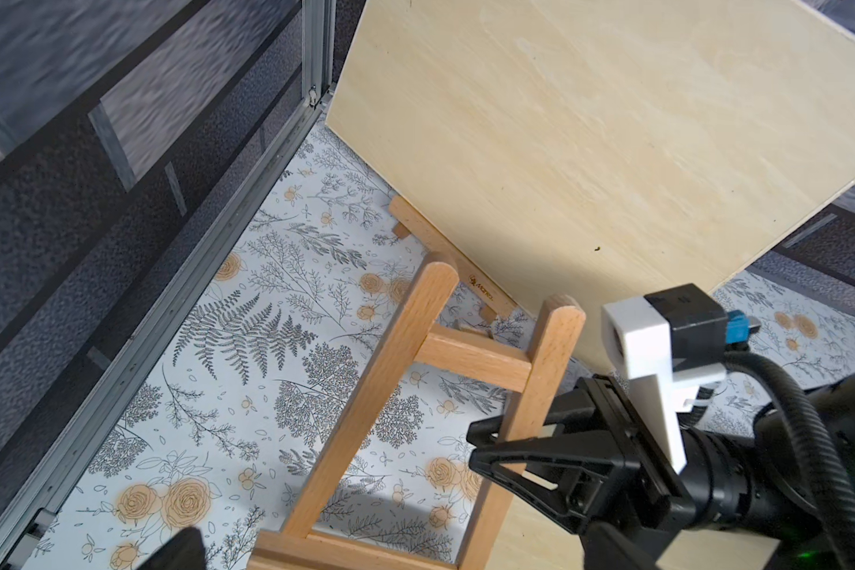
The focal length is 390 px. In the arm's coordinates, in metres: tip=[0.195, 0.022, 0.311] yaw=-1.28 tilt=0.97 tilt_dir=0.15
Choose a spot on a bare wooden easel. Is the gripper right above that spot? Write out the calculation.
Bare wooden easel: at (306, 560)
Going straight down, the gripper lands at: (332, 541)
Error right in the picture ≈ -0.018 m
Error up in the picture ≈ -0.010 m
Picture right, in the arm's axes = (cos(yaw), sin(yaw)) = (cos(-1.28), sin(-1.28)) = (0.287, -0.958)
Picture up, in the arm's axes = (-sin(yaw), cos(yaw)) = (0.958, 0.287)
Move = error right × picture right + error up × picture up = -0.018 × (0.287, -0.958) + (-0.010) × (0.958, 0.287) = (-0.015, 0.014) m
Target = tip + move = (0.195, 0.022) + (-0.015, 0.014) = (0.180, 0.036) m
Length of the move = √((-0.015)² + 0.014²) = 0.021 m
Lined up (within 0.02 m)? 0.021 ≥ 0.02, so no
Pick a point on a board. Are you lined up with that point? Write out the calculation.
Board: at (613, 130)
Going straight down, the gripper lands at: (332, 541)
Error right in the picture ≈ 0.217 m
Error up in the picture ≈ 0.303 m
Picture right, in the arm's axes = (cos(yaw), sin(yaw)) = (cos(-1.28), sin(-1.28)) = (0.287, -0.958)
Picture up, in the arm's axes = (-sin(yaw), cos(yaw)) = (0.958, 0.287)
Move = error right × picture right + error up × picture up = 0.217 × (0.287, -0.958) + 0.303 × (0.958, 0.287) = (0.353, -0.121) m
Target = tip + move = (0.195, 0.022) + (0.353, -0.121) = (0.548, -0.099) m
Length of the move = √(0.353² + (-0.121)²) = 0.373 m
Lined up (within 0.02 m)? 0.373 ≥ 0.02, so no
